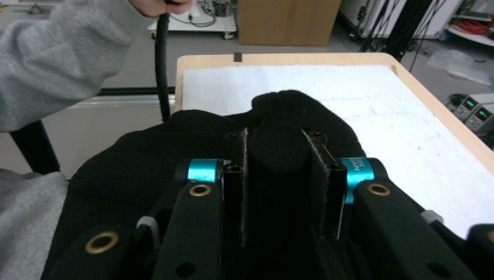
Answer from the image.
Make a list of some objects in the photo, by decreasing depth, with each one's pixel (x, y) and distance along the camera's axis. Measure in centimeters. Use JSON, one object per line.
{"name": "clear plastic bag", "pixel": [456, 63], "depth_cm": 206.2}
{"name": "cardboard box", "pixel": [261, 22], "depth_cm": 188.3}

